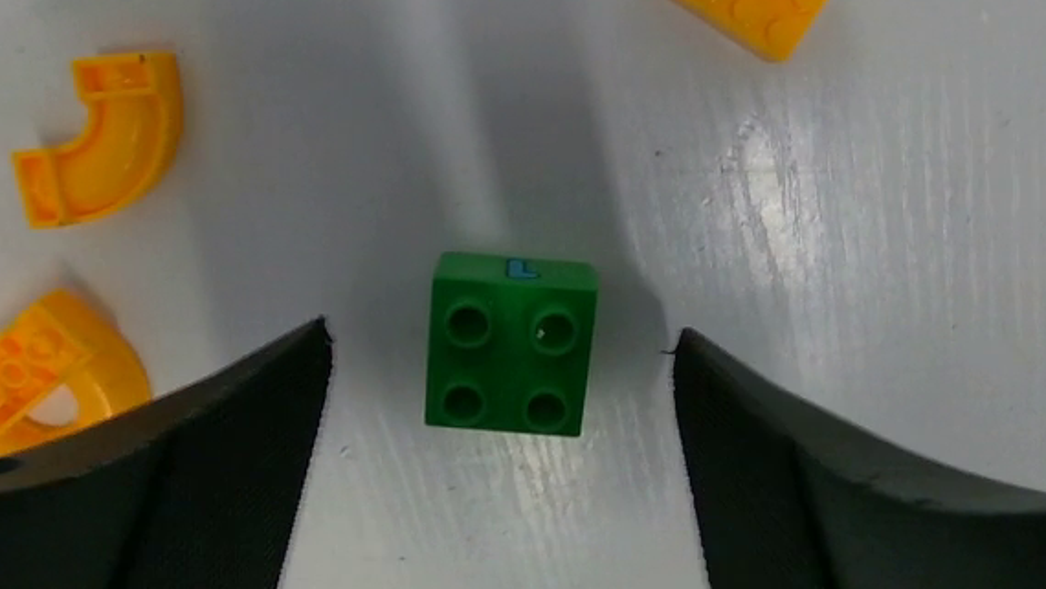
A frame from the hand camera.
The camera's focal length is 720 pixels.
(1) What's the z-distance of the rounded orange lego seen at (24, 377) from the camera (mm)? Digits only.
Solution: 152
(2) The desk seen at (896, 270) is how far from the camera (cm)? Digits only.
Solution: 15.4
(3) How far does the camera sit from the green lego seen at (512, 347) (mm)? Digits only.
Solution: 138
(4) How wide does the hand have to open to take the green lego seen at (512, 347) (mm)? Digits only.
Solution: 31
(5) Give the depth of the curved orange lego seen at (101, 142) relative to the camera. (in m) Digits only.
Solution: 0.142
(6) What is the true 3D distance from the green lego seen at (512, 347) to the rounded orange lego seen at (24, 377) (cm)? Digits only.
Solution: 10.6
